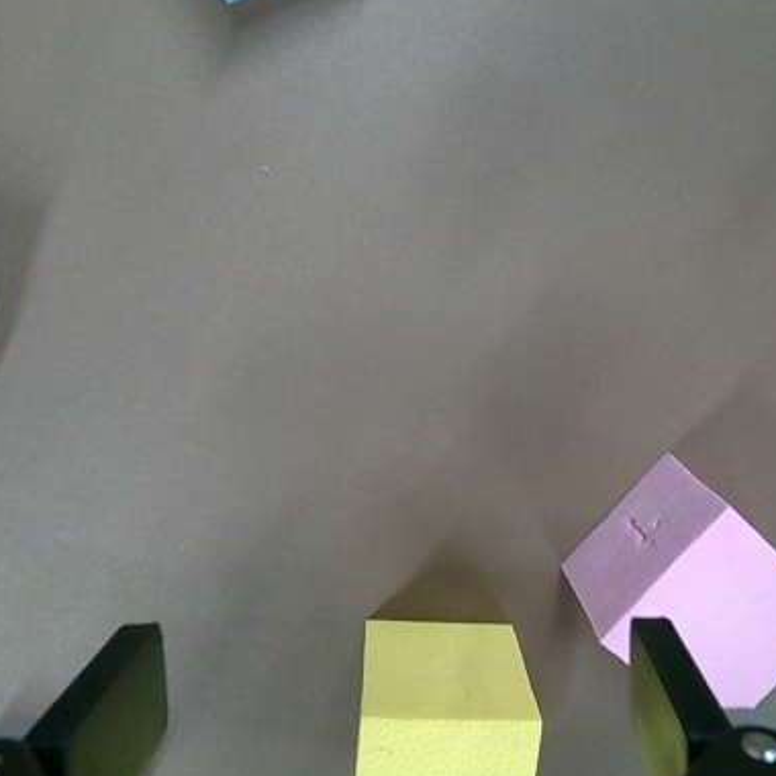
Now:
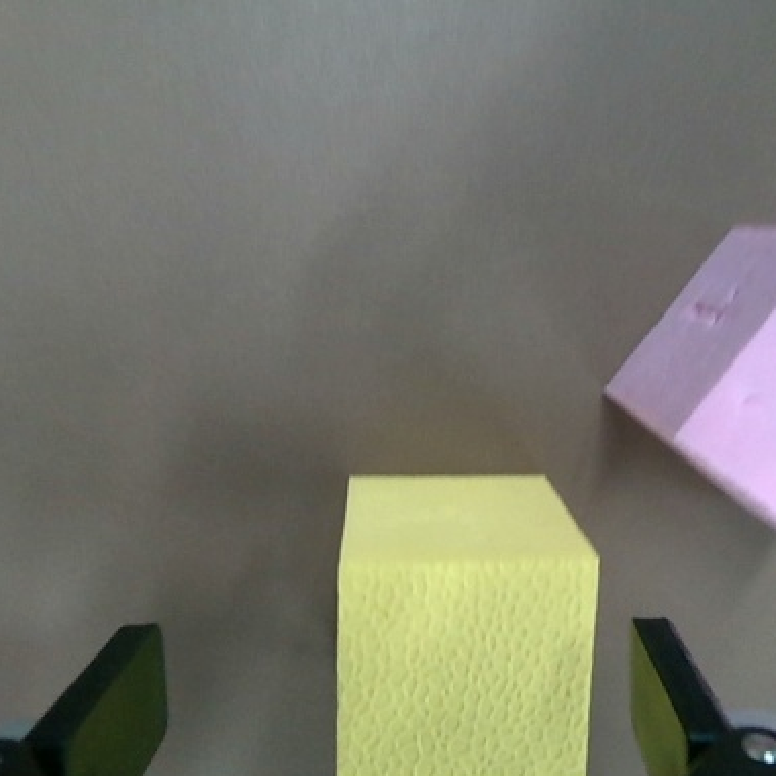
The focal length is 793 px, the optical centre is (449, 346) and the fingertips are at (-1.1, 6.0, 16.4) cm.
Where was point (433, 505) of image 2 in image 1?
[428, 654]
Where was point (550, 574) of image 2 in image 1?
[506, 731]
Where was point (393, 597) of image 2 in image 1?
[396, 742]
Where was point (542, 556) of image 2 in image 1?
[502, 717]
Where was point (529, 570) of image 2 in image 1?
[492, 727]
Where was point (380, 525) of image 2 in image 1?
[390, 677]
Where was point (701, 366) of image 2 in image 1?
[626, 582]
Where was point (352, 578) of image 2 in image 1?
[369, 728]
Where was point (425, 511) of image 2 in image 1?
[422, 662]
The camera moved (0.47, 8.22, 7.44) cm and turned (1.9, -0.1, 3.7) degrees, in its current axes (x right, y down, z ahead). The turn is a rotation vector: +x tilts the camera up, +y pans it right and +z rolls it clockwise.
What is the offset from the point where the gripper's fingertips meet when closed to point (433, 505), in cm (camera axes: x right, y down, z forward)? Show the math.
Match in image 1: (428, 654)
Lens distortion: small
Without the rotation = (428, 654) rotated by (-1.9, 0.1, -3.7) degrees = (450, 685)
Shift in y = 685 − 505 = 180 px
Pixels from centre = 685 − 346 = 339 px
Depth = (focal length × move down − pixels from centre × move ahead) ÷ shift = (793 × 8.22 − 339 × 7.44) ÷ 180 = (6518.46 − 2522.16) ÷ 180 = 3996.3 ÷ 180 = 22.2 cm
Right of the camera = (x − centre x) × depth ÷ focal length = (433 − 449) × 22.2 ÷ 793 = -0.4 cm
Down from the camera = (y − centre y) × depth ÷ focal length = (505 − 346) × 22.2 ÷ 793 = 4.5 cm
From the fingertips = (right, down, depth) − fingertips = (-0.4, 4.5, 22.2) − (-1.1, 6.0, 16.4) = (0.7, -1.5, 5.8) cm
Between the fingers? no
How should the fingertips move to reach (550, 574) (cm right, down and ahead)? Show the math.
Match in image 1: (506, 731)
Lens distortion: small
Without the rotation = (506, 731) rotated by (-1.9, 0.1, -3.7) degrees = (534, 759)
Shift in y = 759 − 574 = 185 px
Pixels from centre = 759 − 346 = 413 px
Depth = (focal length × move down − pixels from centre × move ahead) ÷ shift = (793 × 8.22 − 413 × 7.44) ÷ 185 = (6518.46 − 3072.72) ÷ 185 = 3445.74 ÷ 185 = 18.6 cm
Right of the camera = (x − centre x) × depth ÷ focal length = (550 − 449) × 18.6 ÷ 793 = 2.4 cm
Down from the camera = (y − centre y) × depth ÷ focal length = (574 − 346) × 18.6 ÷ 793 = 5.3 cm
From the fingertips = (right, down, depth) − fingertips = (2.4, 5.3, 18.6) − (-1.1, 6.0, 16.4) = (3.5, -0.7, 2.2) cm
Between the fingers? no
